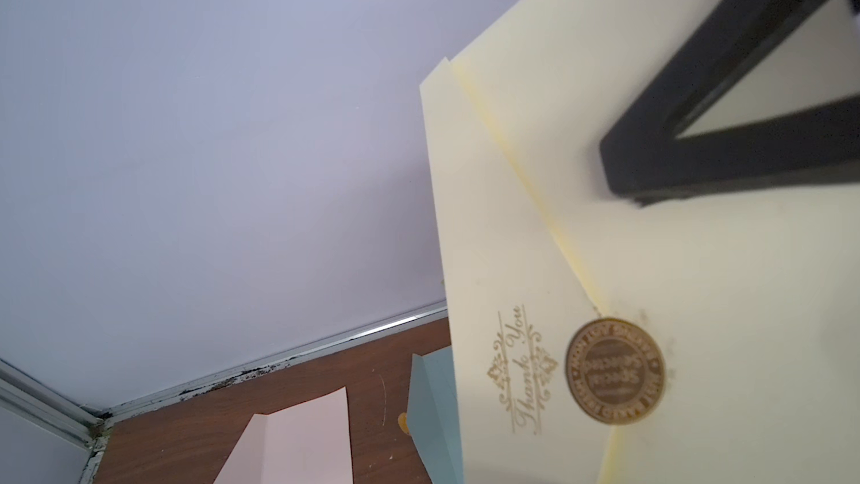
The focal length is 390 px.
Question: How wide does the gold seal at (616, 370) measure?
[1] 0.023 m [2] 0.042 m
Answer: [1] 0.023 m

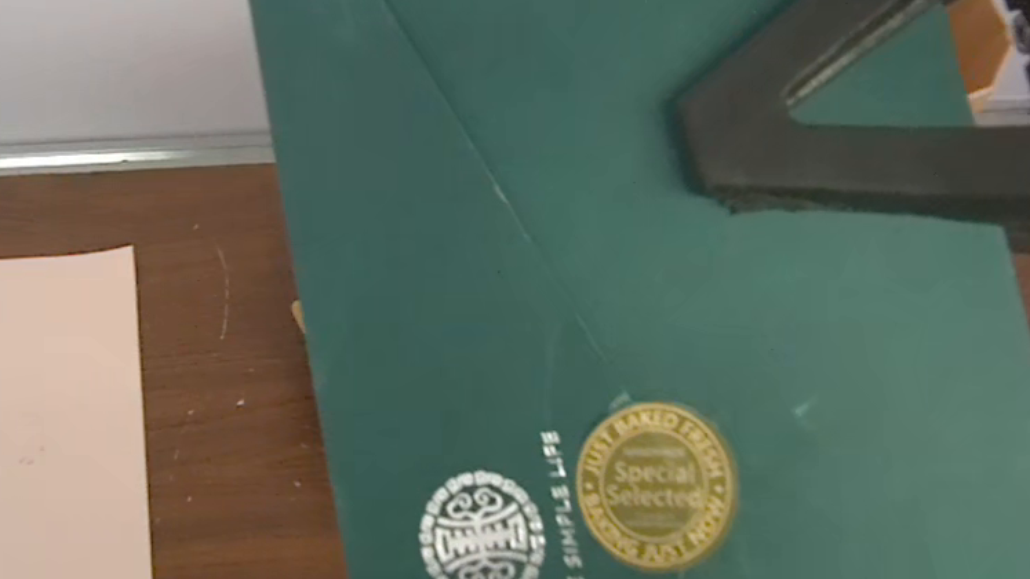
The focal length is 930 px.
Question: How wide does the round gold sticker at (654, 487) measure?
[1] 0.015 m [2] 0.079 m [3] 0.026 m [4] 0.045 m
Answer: [3] 0.026 m

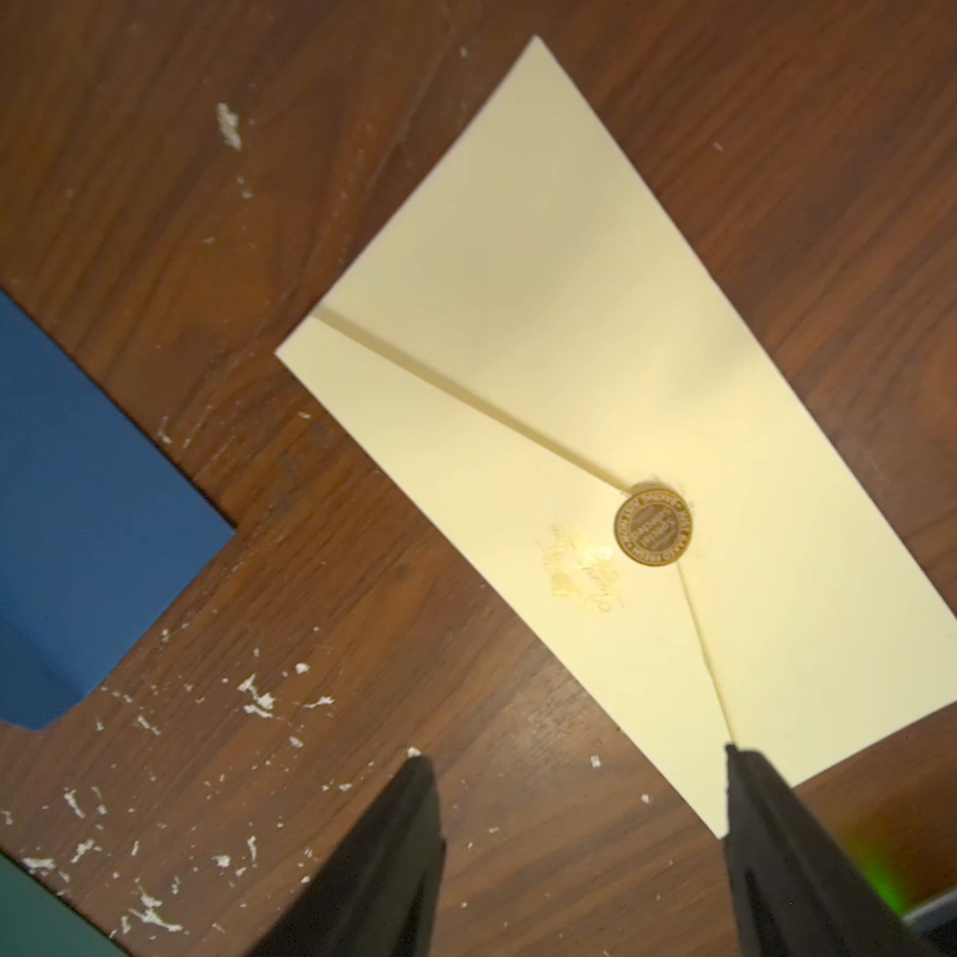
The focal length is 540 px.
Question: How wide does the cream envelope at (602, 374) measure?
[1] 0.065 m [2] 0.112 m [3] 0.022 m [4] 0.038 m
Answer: [2] 0.112 m

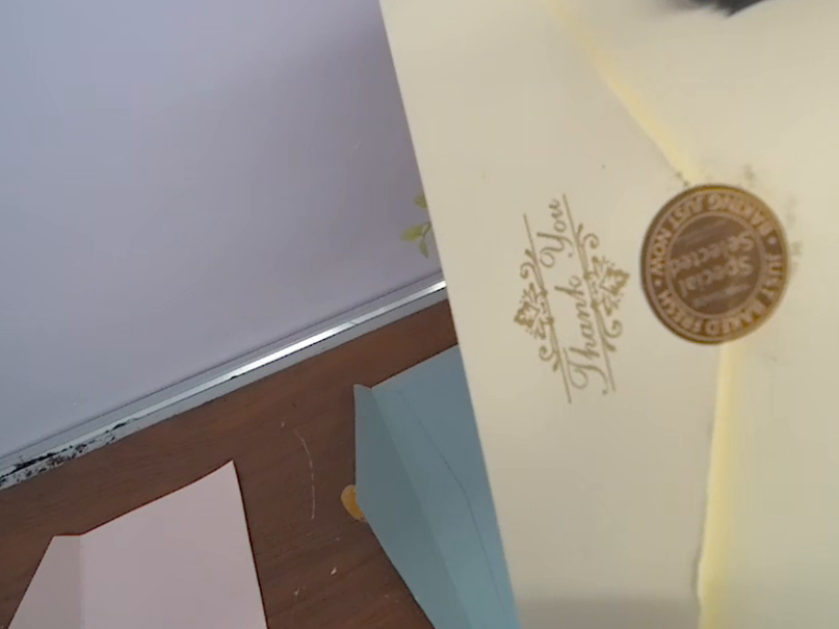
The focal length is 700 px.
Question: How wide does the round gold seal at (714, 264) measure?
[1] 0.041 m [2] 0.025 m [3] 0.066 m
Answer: [2] 0.025 m

